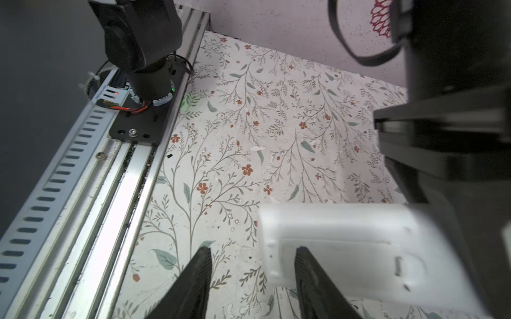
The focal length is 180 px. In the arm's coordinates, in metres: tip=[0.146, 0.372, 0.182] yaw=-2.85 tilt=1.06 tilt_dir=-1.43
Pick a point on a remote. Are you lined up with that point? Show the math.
Remote: at (346, 237)
Spot straight below the gripper: (220, 269)
Gap right in the picture ≈ 0.045 m
Gap up in the picture ≈ 0.007 m
Picture right, in the arm's axes = (cos(yaw), sin(yaw)) = (cos(-2.85), sin(-2.85)) = (-0.958, -0.287)
Picture up, in the arm's axes = (-sin(yaw), cos(yaw)) = (0.287, -0.958)
Move = gap right × picture right + gap up × picture up = 0.045 × (-0.958, -0.287) + 0.007 × (0.287, -0.958) = (-0.041, -0.020) m
Target = tip + move = (0.146, 0.372) + (-0.041, -0.020) = (0.105, 0.352) m
Distance to move = √((-0.041)² + (-0.020)²) = 0.046 m
Lined up (within 0.02 m)? 0.046 ≥ 0.02, so no
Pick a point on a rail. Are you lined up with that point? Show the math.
Rail: at (111, 192)
Spot straight below the gripper: (220, 269)
Gap right in the picture ≈ -0.152 m
Gap up in the picture ≈ 0.082 m
Picture right, in the arm's axes = (cos(yaw), sin(yaw)) = (cos(-2.85), sin(-2.85)) = (-0.958, -0.287)
Picture up, in the arm's axes = (-sin(yaw), cos(yaw)) = (0.287, -0.958)
Move = gap right × picture right + gap up × picture up = -0.152 × (-0.958, -0.287) + 0.082 × (0.287, -0.958) = (0.169, -0.035) m
Target = tip + move = (0.146, 0.372) + (0.169, -0.035) = (0.315, 0.337) m
Distance to move = √(0.169² + (-0.035)²) = 0.173 m
Lined up (within 0.02 m)? 0.173 ≥ 0.02, so no
